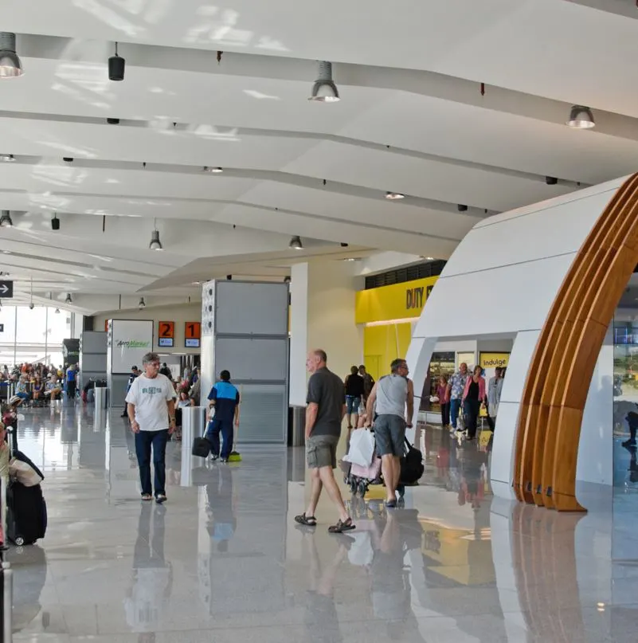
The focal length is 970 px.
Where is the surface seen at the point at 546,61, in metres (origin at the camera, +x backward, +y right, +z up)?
(-8.20, 1.92, 2.20)

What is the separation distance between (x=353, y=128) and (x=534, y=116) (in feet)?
6.64

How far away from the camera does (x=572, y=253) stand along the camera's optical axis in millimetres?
11867

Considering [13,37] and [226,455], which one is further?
[226,455]

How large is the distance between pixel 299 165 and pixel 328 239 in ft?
19.5

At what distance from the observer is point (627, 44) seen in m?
7.60

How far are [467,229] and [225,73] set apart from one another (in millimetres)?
8508

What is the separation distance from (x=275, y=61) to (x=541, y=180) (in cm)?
519

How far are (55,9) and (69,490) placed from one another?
6664mm

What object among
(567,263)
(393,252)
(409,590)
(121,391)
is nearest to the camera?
(409,590)

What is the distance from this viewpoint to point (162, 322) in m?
43.6

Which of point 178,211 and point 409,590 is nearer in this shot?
point 409,590

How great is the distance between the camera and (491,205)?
1454 centimetres

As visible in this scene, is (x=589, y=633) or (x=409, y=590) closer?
(x=589, y=633)

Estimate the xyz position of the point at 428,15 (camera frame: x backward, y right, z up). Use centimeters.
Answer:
(-735, 84, 232)

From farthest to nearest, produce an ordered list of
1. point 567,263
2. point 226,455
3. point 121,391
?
1. point 121,391
2. point 226,455
3. point 567,263

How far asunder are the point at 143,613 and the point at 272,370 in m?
13.3

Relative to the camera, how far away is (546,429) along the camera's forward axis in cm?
1145

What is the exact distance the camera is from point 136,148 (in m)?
12.0

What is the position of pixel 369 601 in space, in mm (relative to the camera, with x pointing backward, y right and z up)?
(-6461, 340, -1872)

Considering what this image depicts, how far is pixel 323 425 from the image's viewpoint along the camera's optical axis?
912 centimetres

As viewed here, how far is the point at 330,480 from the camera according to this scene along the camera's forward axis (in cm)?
900

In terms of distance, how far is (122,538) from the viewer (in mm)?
8703
